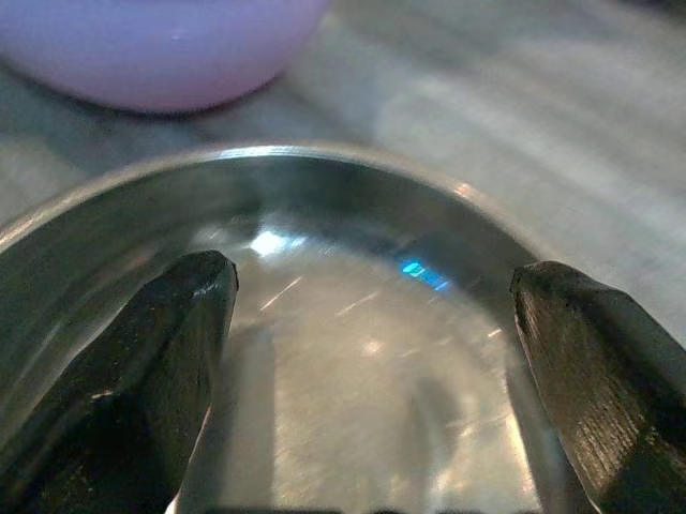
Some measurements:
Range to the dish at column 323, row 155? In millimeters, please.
125
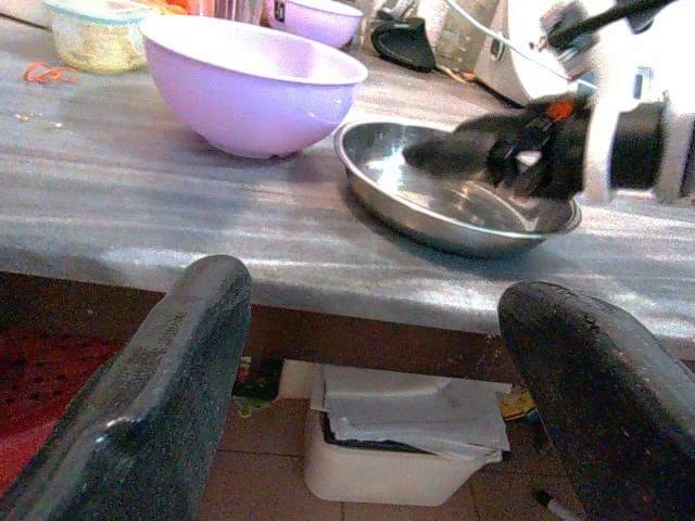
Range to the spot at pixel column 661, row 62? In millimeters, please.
598
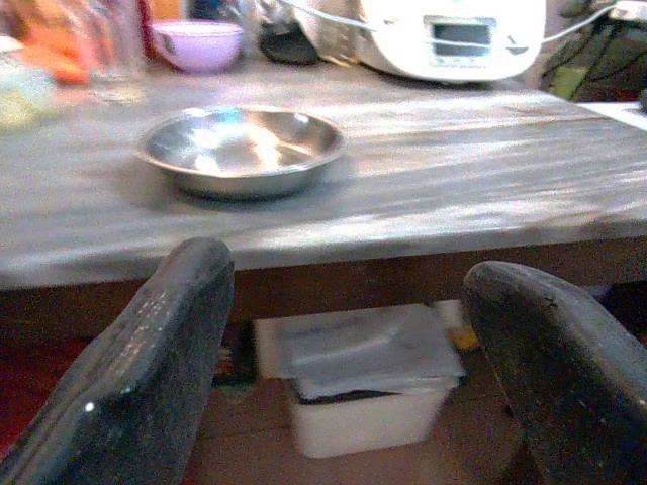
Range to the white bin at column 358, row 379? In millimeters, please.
750
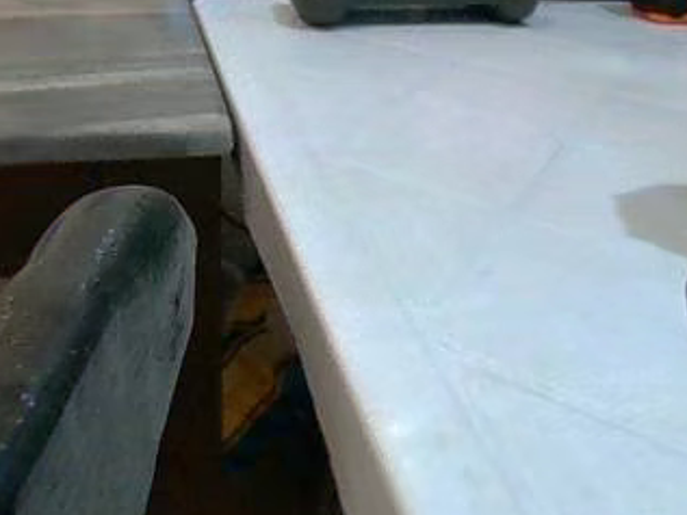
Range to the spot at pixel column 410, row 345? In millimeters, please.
288
